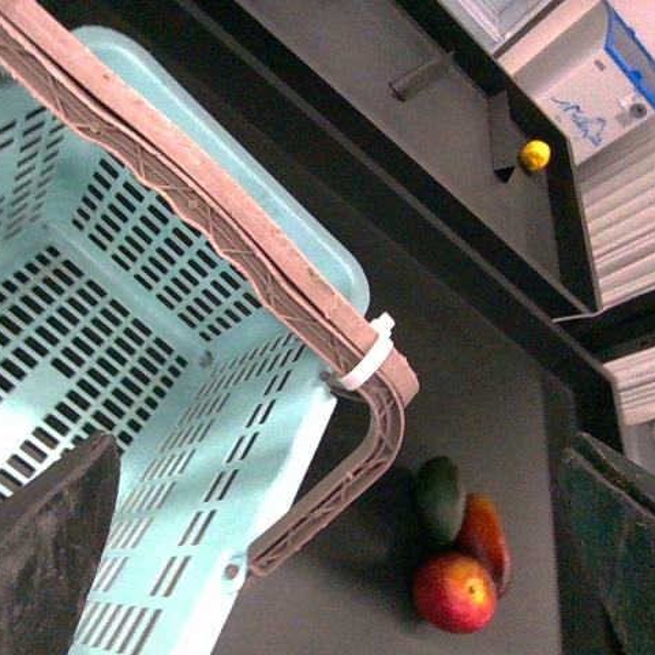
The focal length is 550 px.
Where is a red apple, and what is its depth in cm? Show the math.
Location: (455, 590)
Edges: (414, 592), (496, 592)
Apparent span = 496 - 414 = 82 px
Real span ≈ 8.3 cm
Depth = focal length * real span / apparent span = 550 * 8.3 / 82 = 55.7 cm
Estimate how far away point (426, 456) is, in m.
0.675
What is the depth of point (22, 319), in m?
0.450
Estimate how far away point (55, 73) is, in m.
0.201
